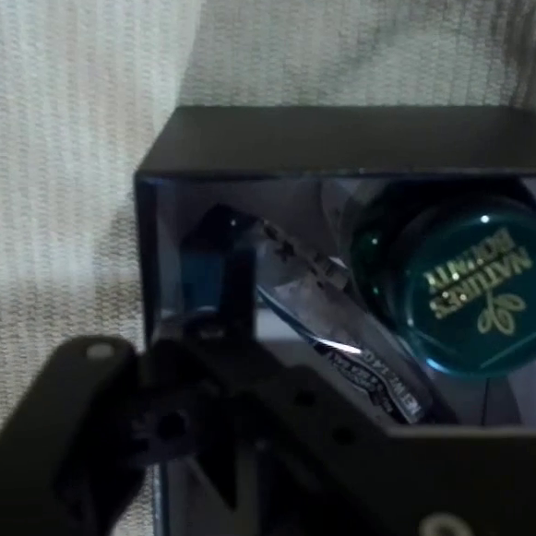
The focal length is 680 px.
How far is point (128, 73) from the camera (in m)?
0.23
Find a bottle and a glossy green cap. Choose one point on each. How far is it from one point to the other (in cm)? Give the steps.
Bottle: at (452, 252), depth ≈ 14.1 cm
Glossy green cap: at (482, 287), depth ≈ 14.2 cm
Gap across the image ≈ 1.0 cm
Depth gap = 14.2 − 14.1 = 0.1 cm
Straight-line distance = √(gap across the image² + depth gap²) = √(1.0² + 0.1²) = 1.0 cm
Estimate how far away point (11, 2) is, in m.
0.22
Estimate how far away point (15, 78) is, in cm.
22.4
